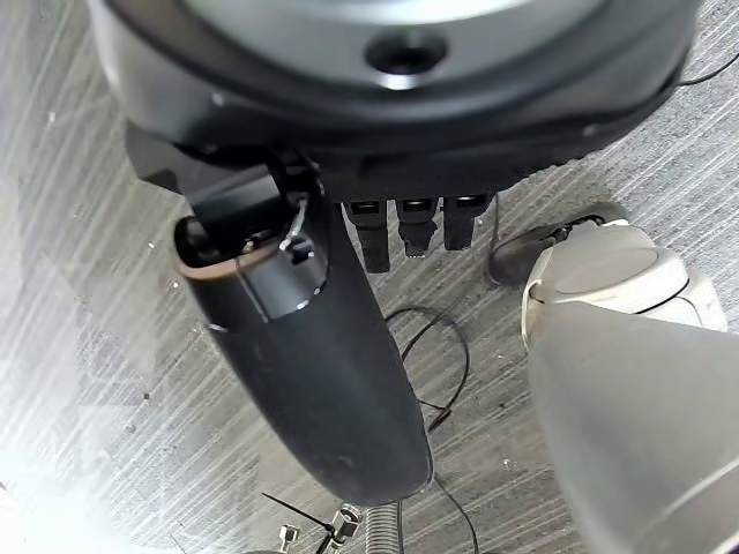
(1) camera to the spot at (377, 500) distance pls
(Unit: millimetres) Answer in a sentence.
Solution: It's 104mm away.
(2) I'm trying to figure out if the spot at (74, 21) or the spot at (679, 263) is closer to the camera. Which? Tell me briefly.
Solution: Going with the spot at (679, 263).
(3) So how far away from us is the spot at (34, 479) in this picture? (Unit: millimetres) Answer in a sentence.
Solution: It's about 1111mm away.
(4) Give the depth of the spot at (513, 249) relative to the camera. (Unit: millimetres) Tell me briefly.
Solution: About 519mm from the camera.
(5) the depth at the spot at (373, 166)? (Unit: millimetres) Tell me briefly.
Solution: 63mm.
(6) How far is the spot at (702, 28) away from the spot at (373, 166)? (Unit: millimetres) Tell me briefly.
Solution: ~612mm
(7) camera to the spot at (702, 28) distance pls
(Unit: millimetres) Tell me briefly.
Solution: Close to 411mm.
